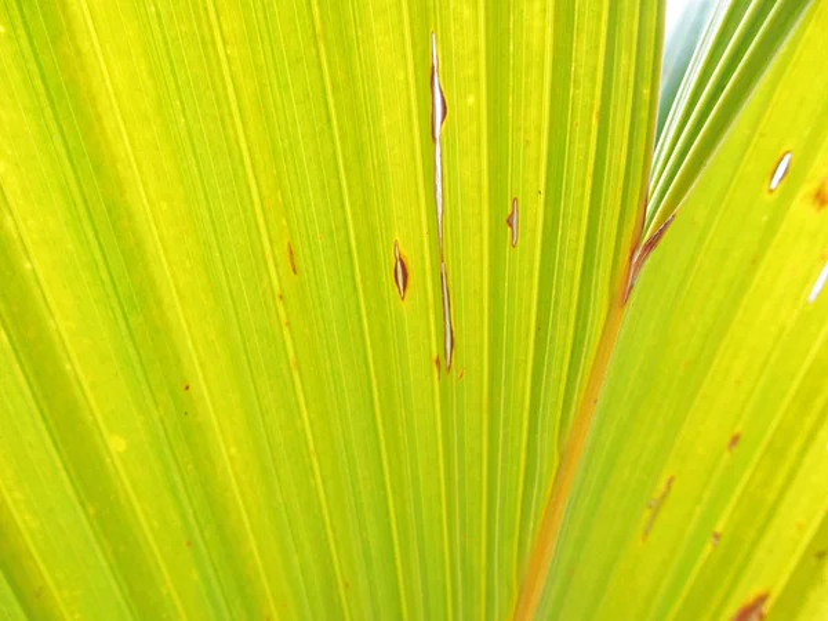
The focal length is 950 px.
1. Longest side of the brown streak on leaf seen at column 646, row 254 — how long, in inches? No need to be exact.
1in
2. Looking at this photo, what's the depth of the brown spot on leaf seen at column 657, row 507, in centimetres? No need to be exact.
22cm
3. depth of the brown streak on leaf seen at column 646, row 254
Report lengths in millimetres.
230mm
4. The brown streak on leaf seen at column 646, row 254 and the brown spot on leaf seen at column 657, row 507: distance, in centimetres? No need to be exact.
6cm
